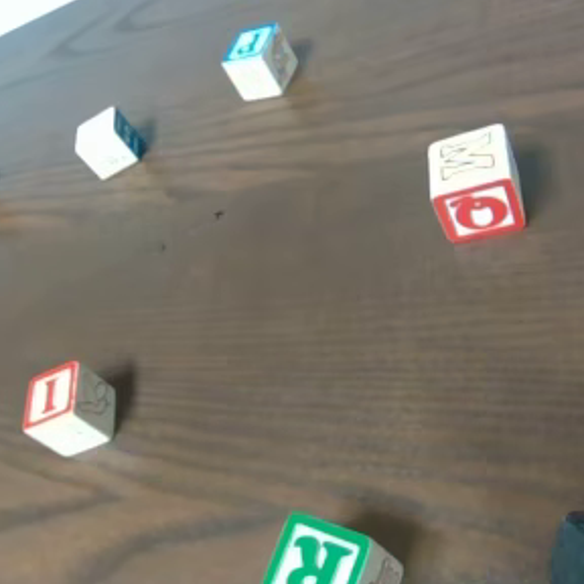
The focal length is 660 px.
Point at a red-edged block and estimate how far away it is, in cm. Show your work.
Pixel: (473, 159)
Opposite edges: (464, 135), (484, 236)
Span in the image = √((484 - 464)² + (236 - 135)²) = 103 px
True span ≈ 4.1 cm
Distance = focal length · true span / span in the image = 660 · 4.1 / 103 = 26.3 cm
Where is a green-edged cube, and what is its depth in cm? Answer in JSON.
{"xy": [333, 578], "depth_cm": 19.2}
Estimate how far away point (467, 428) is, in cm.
22.6
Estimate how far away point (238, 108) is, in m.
0.414
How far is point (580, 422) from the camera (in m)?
0.208
